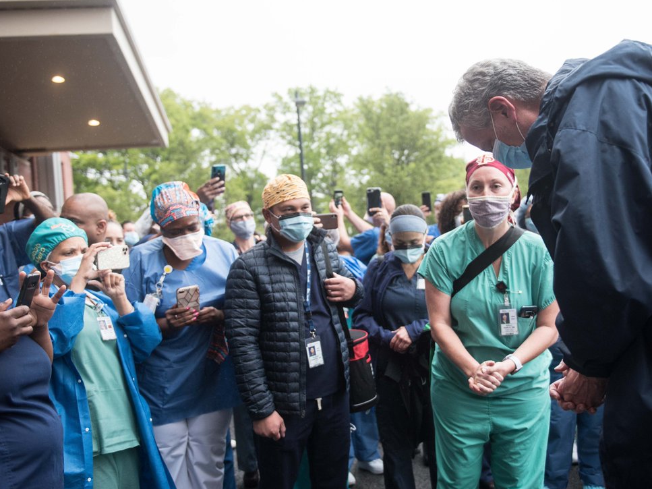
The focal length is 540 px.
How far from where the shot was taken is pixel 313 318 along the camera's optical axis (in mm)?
3408

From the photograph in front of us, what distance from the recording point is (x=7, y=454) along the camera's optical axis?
2.17 meters

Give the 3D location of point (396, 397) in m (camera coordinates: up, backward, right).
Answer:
(-1.08, -3.79, 0.50)

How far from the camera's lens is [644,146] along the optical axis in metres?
1.37

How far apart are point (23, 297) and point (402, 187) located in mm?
30710

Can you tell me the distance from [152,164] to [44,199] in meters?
28.6

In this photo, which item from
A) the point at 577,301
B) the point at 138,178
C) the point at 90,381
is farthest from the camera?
the point at 138,178

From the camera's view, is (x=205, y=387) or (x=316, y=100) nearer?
(x=205, y=387)

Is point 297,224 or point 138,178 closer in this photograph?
point 297,224

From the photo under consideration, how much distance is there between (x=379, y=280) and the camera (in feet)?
13.5

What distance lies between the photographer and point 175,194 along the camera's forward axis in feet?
12.0

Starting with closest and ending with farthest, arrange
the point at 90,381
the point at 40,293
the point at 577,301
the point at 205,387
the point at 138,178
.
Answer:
the point at 577,301
the point at 40,293
the point at 90,381
the point at 205,387
the point at 138,178

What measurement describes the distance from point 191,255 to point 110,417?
1.10m

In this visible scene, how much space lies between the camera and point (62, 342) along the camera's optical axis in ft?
9.04

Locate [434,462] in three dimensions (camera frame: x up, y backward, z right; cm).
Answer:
(-147, -360, 73)

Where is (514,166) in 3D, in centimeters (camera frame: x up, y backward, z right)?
(33, -228, 81)

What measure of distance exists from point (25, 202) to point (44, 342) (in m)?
2.25

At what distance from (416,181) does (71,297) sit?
3104 centimetres

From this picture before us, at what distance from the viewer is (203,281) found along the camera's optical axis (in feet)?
12.0

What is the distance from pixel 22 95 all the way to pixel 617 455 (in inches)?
314

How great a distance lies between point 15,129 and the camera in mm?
9040

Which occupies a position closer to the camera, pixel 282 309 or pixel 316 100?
pixel 282 309

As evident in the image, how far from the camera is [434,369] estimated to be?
3.13m
